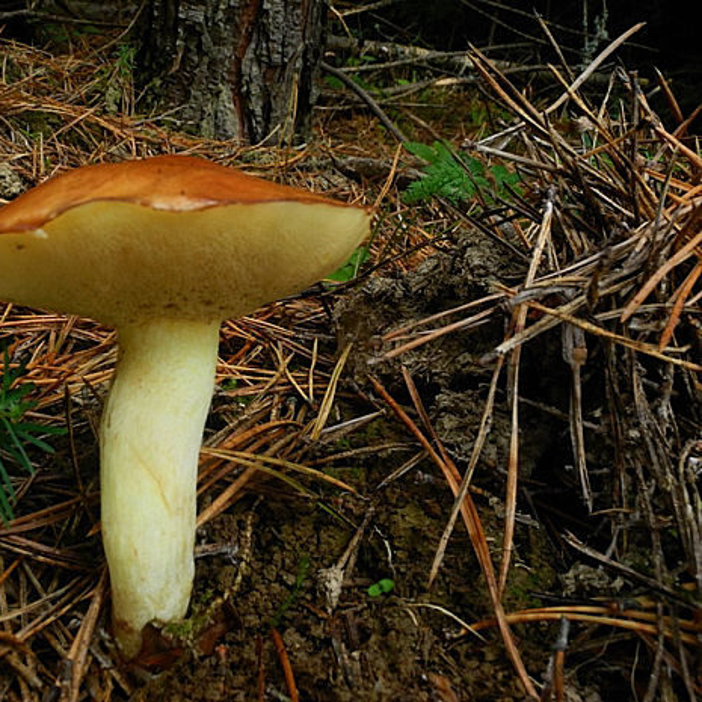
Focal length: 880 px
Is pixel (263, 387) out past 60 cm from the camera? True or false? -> False.
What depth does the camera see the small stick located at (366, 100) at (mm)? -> It's about 527 mm away.
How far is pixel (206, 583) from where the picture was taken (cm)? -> I'd estimate 23.6 cm.
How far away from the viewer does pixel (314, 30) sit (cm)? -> Estimated at 44.5 cm.
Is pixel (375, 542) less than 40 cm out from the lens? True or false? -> True.
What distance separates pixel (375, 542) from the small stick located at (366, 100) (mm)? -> I get 353 mm.
